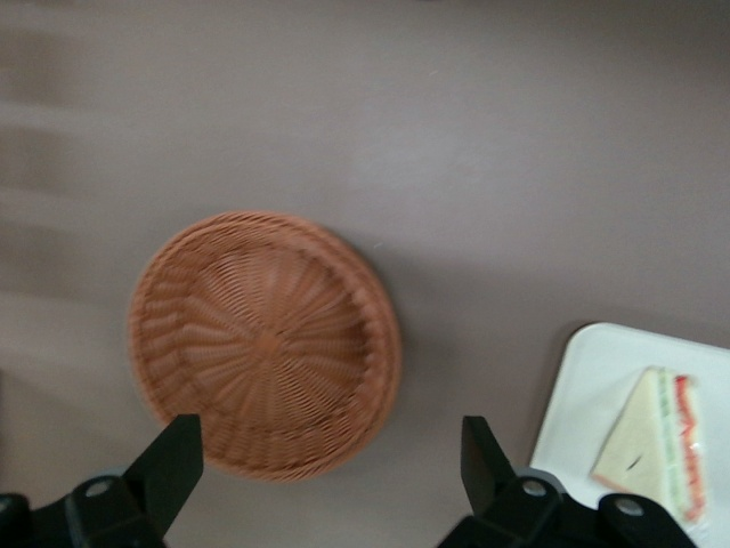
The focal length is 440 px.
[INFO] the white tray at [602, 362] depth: 47.3 cm.
